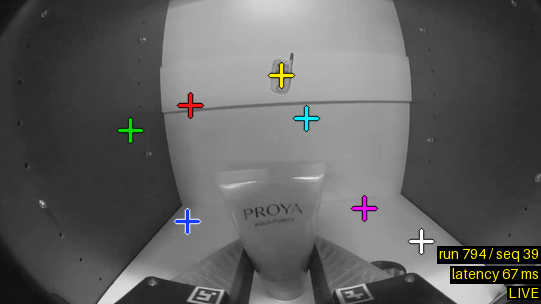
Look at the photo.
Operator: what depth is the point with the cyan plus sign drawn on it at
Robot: Estimated at 25.4 cm.
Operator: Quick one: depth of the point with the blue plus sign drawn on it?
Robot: 25.3 cm.
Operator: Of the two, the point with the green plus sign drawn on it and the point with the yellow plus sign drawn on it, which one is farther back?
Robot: Farther: the point with the yellow plus sign drawn on it
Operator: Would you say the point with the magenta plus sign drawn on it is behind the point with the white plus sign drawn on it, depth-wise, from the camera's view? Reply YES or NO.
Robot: YES.
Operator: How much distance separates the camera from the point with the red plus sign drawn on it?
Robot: Close to 25.6 cm.
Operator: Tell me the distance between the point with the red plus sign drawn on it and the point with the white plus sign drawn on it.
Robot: I'd say 33.2 cm.
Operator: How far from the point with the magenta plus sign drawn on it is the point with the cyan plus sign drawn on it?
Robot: Roughly 15.8 cm.
